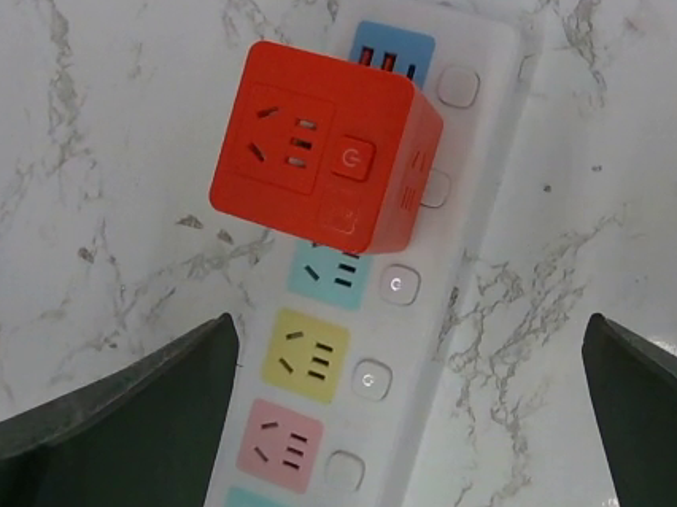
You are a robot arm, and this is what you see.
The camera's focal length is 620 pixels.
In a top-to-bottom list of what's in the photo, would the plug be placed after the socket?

no

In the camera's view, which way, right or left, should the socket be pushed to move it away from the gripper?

left

